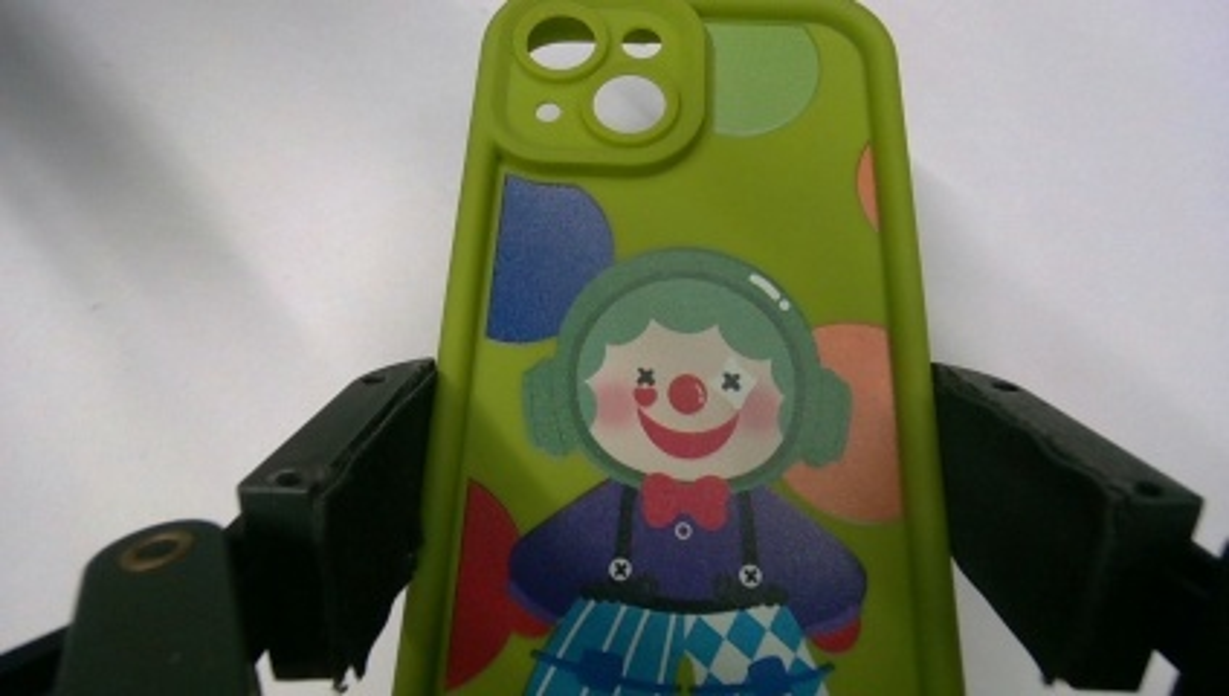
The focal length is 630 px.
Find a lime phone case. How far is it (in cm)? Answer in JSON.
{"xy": [685, 514], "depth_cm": 7.8}
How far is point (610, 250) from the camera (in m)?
0.090
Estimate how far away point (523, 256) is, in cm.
9.0
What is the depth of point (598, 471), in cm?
8.0
